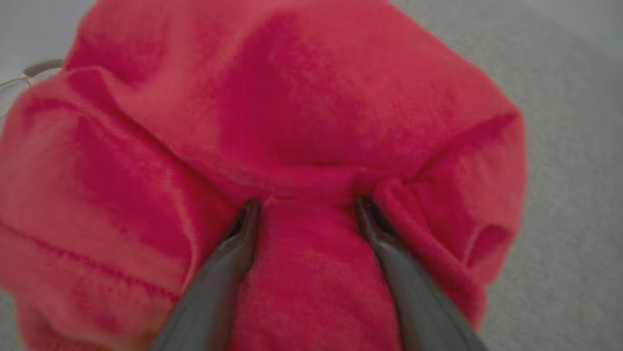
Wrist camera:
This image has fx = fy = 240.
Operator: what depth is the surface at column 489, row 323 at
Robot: Approx. 103 millimeters
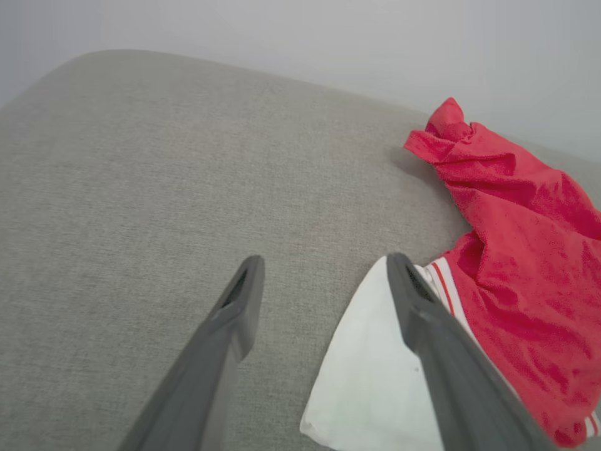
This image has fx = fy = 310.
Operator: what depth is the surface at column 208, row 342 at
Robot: Approx. 74 millimeters
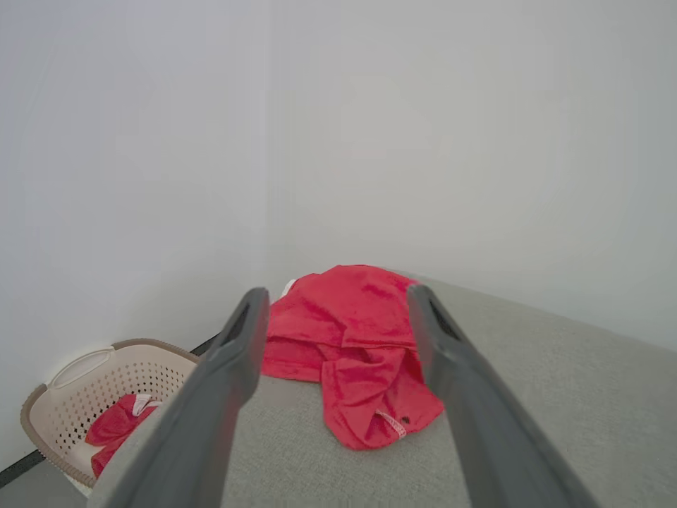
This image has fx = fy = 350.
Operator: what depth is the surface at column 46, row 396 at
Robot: Approx. 552 millimeters
